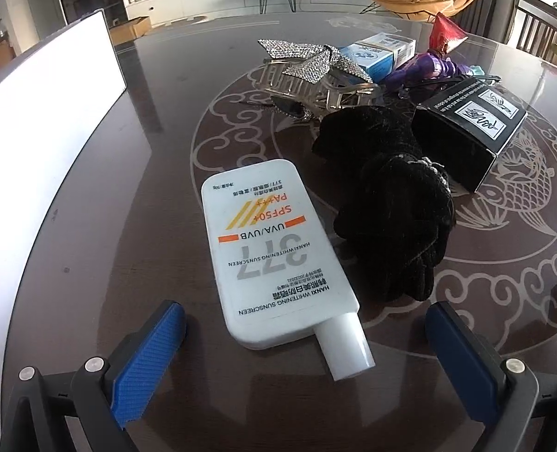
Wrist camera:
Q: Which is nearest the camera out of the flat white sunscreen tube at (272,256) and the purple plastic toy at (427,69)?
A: flat white sunscreen tube
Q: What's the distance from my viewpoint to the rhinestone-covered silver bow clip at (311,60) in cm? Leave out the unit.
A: 13.1
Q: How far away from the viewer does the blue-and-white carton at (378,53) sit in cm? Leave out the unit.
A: 20.1
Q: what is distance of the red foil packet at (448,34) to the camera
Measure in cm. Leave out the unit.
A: 20.5
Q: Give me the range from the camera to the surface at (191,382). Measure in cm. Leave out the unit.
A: 10.2
